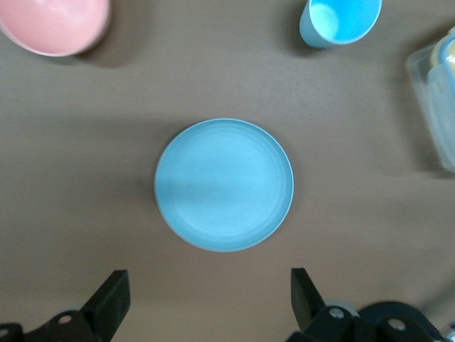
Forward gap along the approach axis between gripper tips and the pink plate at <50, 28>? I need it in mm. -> Approximately 212 mm
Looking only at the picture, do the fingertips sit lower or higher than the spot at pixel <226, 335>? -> Higher
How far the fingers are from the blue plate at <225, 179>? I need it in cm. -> Approximately 25 cm
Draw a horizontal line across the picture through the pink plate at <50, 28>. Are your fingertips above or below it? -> Below
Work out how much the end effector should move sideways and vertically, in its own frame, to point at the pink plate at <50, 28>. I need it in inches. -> Left 8 in and up 9 in
